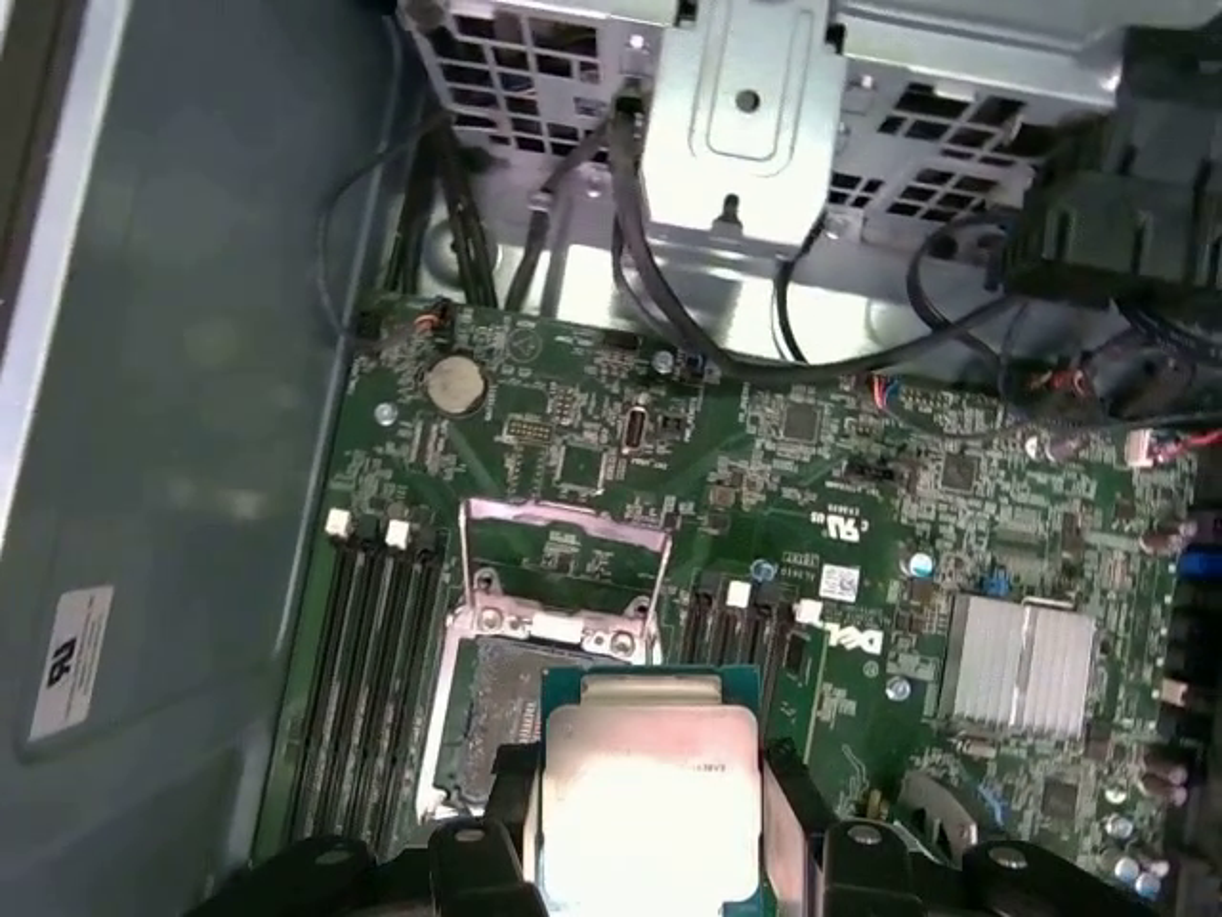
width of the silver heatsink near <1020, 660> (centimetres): 4.7
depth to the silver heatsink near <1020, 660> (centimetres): 25.3
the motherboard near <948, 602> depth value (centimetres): 26.5
